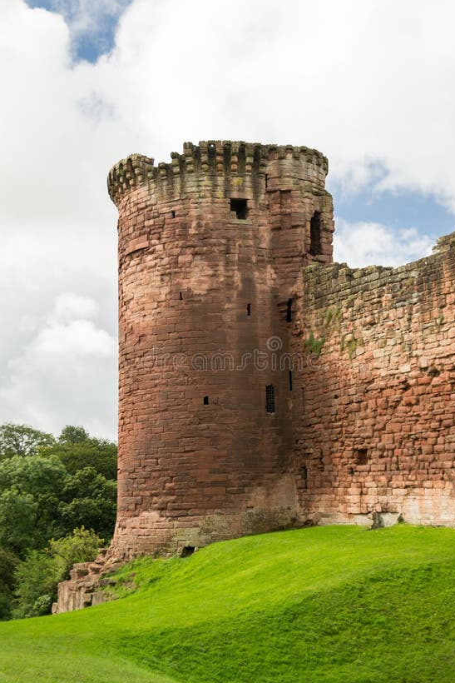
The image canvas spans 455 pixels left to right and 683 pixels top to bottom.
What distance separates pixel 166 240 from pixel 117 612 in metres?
8.93

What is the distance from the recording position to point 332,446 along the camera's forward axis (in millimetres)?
18029

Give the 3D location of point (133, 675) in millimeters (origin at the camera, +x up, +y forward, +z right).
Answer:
(-3716, 9405, -1046)

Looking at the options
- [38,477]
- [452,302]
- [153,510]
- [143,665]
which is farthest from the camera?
[38,477]

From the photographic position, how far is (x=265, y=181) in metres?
20.1

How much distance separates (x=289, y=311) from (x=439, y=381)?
5232mm

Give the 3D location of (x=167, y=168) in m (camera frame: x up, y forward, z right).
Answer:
(4.09, 20.17, -1.42)

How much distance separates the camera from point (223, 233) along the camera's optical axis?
19491 mm

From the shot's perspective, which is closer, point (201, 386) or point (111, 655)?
point (111, 655)

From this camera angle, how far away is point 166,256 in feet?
64.7

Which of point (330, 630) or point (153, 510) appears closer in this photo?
point (330, 630)

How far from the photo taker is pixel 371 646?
34.0 ft

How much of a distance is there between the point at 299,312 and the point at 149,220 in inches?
166

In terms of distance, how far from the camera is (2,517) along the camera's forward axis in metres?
37.2

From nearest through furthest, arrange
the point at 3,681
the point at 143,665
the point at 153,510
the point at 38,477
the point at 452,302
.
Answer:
the point at 3,681 → the point at 143,665 → the point at 452,302 → the point at 153,510 → the point at 38,477

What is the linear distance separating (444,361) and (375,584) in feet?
16.5

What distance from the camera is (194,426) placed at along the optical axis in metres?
18.7

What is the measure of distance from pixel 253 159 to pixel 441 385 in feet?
25.2

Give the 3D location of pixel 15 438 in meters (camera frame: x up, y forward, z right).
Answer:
(-6.94, 60.80, -15.18)

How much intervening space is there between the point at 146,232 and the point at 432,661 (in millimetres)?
12818

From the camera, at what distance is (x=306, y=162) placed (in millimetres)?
20356

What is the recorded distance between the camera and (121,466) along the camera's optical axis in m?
20.0

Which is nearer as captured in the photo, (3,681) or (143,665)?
(3,681)
